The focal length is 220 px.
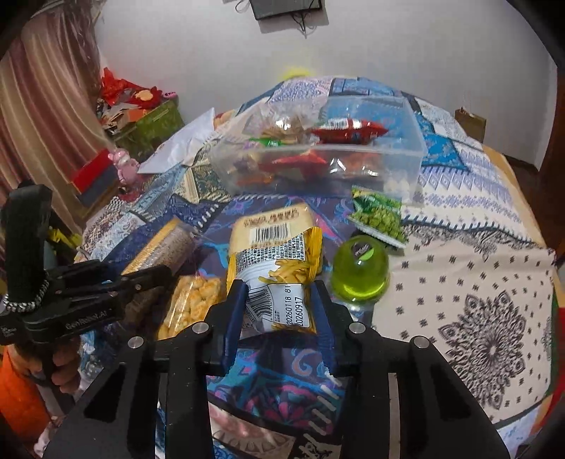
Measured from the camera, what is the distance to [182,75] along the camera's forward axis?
4.001 feet

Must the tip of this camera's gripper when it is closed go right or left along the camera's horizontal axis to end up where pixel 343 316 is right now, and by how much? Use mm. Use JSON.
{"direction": "right", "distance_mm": 27}

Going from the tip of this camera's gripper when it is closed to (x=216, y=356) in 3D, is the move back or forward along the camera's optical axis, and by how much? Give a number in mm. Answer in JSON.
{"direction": "back", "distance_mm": 64}

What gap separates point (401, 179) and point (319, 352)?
180 mm

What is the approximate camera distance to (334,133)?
0.776ft

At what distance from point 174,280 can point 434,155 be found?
37.3 cm

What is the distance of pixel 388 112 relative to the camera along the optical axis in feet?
0.868

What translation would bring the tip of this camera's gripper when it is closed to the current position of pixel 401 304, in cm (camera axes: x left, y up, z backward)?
(-9.4, -1.7, -1.1)

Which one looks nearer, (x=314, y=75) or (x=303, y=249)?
(x=303, y=249)

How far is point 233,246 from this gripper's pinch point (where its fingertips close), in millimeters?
68

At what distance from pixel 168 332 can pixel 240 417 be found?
0.081 meters

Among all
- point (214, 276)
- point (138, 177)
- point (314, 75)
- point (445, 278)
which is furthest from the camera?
point (314, 75)

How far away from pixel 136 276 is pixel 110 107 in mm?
2074

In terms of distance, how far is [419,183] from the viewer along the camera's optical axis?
0.228 metres

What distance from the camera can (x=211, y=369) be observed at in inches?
2.46

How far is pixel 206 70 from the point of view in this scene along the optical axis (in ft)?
3.851

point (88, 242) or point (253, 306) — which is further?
point (88, 242)

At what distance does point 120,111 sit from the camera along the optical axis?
1025 mm

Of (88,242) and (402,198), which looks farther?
(88,242)

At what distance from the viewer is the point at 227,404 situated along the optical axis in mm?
116

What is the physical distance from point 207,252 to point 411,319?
0.685ft

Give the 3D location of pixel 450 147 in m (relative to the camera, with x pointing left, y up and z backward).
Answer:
(-0.290, 0.144, -0.255)

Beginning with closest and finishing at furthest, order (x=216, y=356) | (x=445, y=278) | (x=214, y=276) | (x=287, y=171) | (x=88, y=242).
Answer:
1. (x=216, y=356)
2. (x=445, y=278)
3. (x=214, y=276)
4. (x=287, y=171)
5. (x=88, y=242)

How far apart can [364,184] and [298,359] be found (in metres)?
0.182

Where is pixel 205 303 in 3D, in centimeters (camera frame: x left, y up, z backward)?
(5.3, -5.2, -15.3)

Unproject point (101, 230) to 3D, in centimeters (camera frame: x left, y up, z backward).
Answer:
(66.8, 1.3, -63.8)

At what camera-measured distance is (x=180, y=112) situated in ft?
4.912
